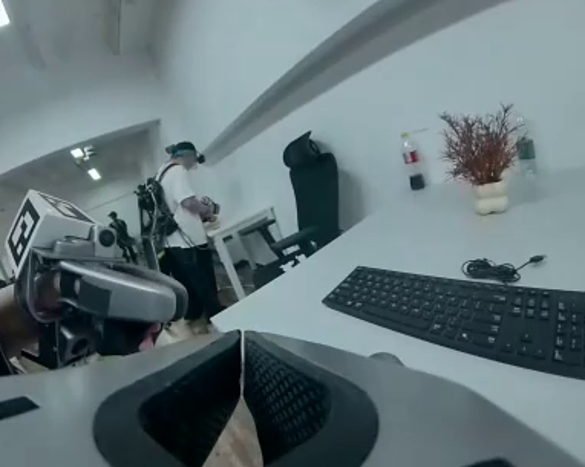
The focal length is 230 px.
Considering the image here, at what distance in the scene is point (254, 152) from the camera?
72.28 inches

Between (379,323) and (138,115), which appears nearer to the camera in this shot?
(379,323)

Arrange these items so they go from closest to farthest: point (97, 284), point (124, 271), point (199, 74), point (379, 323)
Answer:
point (97, 284), point (124, 271), point (379, 323), point (199, 74)

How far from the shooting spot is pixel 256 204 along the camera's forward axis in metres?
2.162

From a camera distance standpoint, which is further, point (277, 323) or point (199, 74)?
point (199, 74)

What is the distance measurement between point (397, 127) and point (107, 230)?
3.657 feet

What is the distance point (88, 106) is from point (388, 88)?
2932mm

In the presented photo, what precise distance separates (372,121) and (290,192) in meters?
0.824

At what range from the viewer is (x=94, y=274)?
0.408 feet

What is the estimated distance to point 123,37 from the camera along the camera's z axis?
65.77 inches

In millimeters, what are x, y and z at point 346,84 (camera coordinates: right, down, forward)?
(290, -718, 1026)

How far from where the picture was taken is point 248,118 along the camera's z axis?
1.643 meters

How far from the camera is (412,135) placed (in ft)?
3.042

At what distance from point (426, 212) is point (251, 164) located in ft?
5.067

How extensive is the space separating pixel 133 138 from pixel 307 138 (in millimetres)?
3889

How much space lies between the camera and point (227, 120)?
1630 mm

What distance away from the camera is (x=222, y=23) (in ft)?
3.807

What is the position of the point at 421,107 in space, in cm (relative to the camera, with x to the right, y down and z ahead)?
(54.6, -49.7, 84.6)

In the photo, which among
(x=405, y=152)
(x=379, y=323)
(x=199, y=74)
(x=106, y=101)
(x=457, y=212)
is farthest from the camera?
(x=106, y=101)

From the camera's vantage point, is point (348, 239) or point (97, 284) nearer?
point (97, 284)

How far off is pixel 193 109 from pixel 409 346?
96.03 inches

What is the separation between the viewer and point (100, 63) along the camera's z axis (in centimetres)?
175.8

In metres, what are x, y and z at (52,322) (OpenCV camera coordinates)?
(-0.192, 0.078, 0.122)
